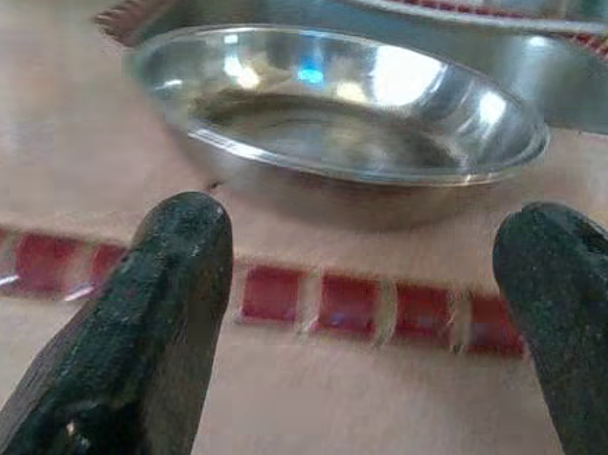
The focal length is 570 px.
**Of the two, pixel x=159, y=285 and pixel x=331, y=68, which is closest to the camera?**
Pixel x=159, y=285

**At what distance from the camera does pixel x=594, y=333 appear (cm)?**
7.2 cm

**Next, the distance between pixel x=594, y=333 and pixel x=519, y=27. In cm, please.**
54.4 cm

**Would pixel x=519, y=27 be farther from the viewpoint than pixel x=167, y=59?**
Yes

